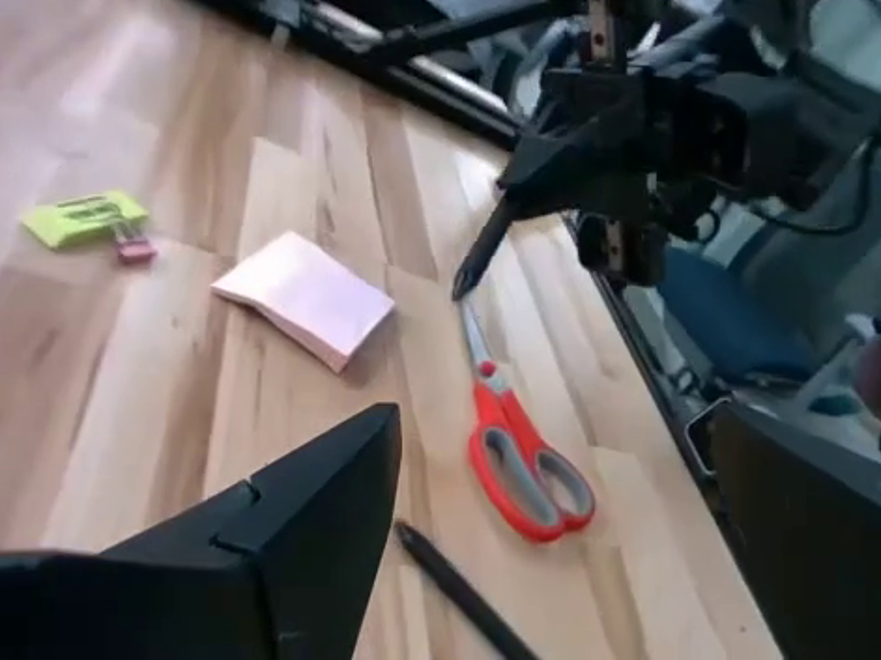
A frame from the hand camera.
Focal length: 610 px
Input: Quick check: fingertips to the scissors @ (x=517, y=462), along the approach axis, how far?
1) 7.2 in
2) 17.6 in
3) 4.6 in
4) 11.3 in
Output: 1
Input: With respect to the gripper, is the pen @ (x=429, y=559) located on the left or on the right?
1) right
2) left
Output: 2
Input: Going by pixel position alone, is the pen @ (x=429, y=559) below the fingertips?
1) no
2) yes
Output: 2
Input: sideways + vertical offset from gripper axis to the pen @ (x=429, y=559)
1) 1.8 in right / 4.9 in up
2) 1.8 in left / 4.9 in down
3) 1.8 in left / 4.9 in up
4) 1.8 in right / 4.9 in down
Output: 2
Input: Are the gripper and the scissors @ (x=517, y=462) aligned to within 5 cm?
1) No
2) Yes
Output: 1
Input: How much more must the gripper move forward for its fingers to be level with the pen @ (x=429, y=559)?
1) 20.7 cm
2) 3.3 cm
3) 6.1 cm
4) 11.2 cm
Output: 4
